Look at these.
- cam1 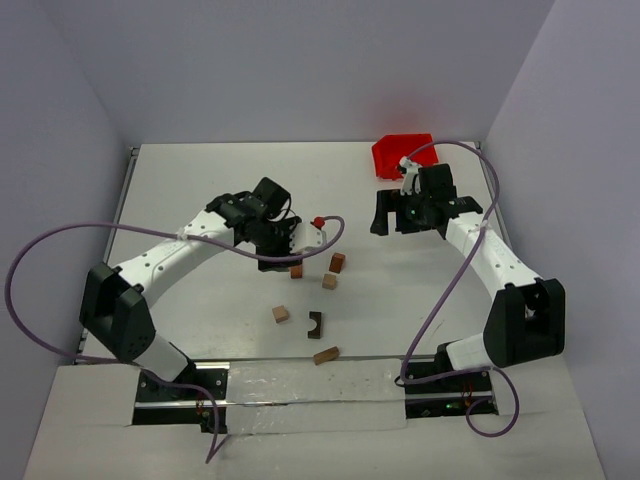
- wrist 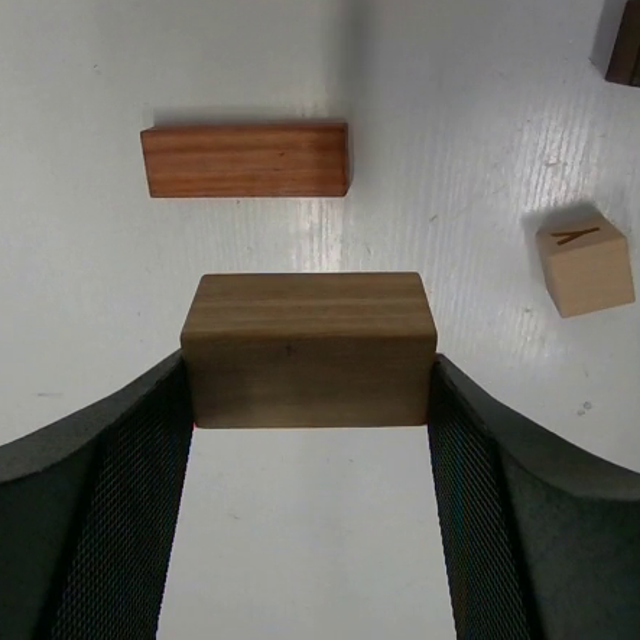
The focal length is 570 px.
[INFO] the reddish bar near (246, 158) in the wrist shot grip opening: 3.2cm
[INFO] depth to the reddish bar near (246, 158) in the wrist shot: 24.2cm
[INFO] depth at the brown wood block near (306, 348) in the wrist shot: 13.0cm
